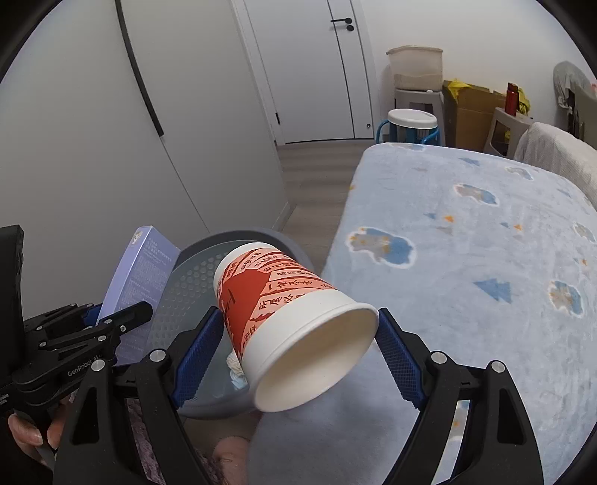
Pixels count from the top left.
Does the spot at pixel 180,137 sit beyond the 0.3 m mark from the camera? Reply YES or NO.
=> YES
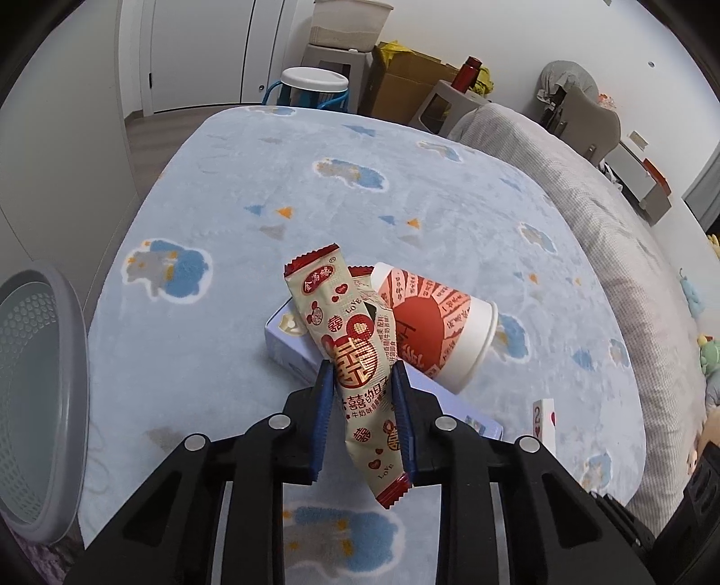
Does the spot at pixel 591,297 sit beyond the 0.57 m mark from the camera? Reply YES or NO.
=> NO
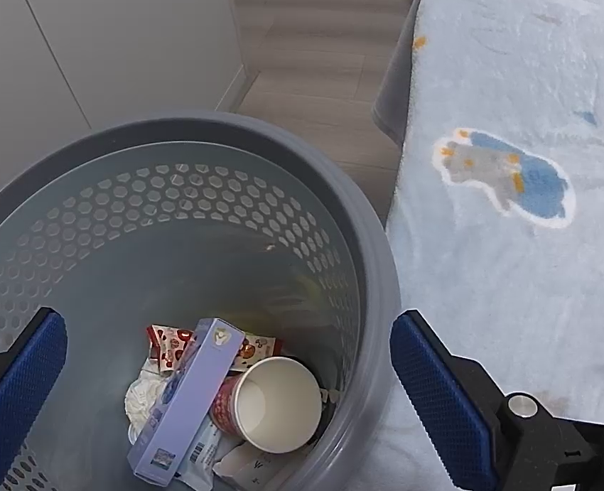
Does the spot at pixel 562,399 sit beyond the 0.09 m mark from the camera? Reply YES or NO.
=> YES
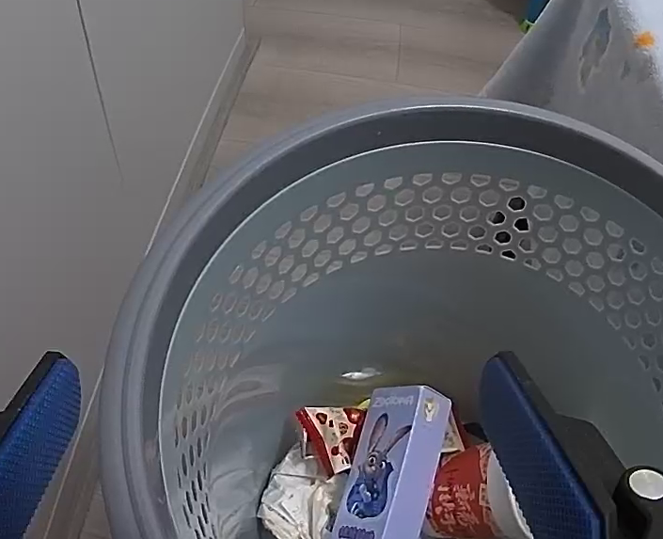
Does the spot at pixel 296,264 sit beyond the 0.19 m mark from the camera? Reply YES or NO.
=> YES
